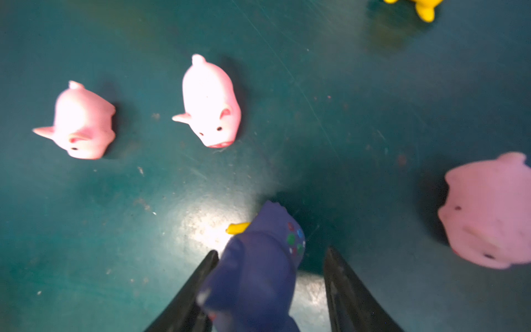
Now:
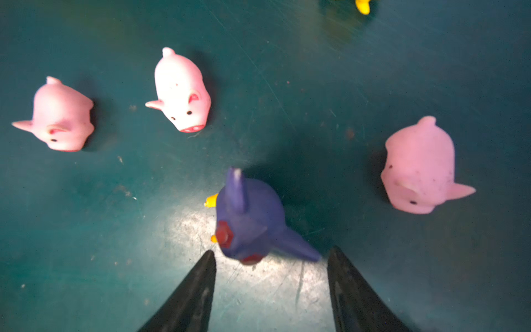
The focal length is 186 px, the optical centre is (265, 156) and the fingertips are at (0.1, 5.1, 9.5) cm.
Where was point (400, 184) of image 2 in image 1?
[473, 233]
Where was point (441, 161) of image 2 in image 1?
out of view
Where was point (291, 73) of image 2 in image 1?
[333, 87]
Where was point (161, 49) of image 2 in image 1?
[190, 56]
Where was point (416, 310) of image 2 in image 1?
out of view
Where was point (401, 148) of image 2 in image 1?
[475, 188]
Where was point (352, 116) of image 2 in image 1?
[404, 141]
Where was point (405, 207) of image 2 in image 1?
[473, 258]
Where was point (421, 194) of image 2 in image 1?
[503, 250]
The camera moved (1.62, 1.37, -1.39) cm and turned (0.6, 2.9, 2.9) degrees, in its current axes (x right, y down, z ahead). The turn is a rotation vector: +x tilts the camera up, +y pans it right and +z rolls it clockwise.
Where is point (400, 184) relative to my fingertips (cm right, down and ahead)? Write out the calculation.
In image 1: (473, 233)
Lens distortion: small
With the camera's turn undone = (473, 233) rotated by (-0.6, -2.9, -2.9) degrees = (457, 221)
Parallax in x = 457 - 400 = 57 px
Pixels from centre = 457 - 265 = 192 px
Depth = (focal length × move right - pixels from centre × move ahead) / parallax = (186 × 1.62 - 192 × (-1.39)) / 57 = (301.32 - (-266.88)) / 57 = 568.2 / 57 = 10.0 cm
Right of the camera = (x - centre x) × depth / focal length = (400 - 265) × 10.0 / 186 = 7.3 cm
Down from the camera = (y - centre y) × depth / focal length = (184 - 156) × 10.0 / 186 = 1.5 cm
From the fingertips = (right, down, depth) - fingertips = (7.3, 1.5, 10.0) - (0.1, 5.1, 9.5) = (7.2, -3.6, 0.5) cm
Would closing now pinch that exact spot? no
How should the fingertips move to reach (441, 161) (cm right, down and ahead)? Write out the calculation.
In image 1: out of view, so can't triangulate
Depth ≈ 9.6 cm
Right of the camera = (x - centre x) × depth / focal length = (441 - 265) × 9.6 / 186 = 9.1 cm
Down from the camera = (y - centre y) × depth / focal length = (161 - 156) × 9.6 / 186 = 0.3 cm
From the fingertips = (right, down, depth) - fingertips = (9.1, 0.3, 9.6) - (0.1, 5.1, 9.5) = (9.0, -4.8, 0.1) cm
Would closing now pinch that exact spot? no
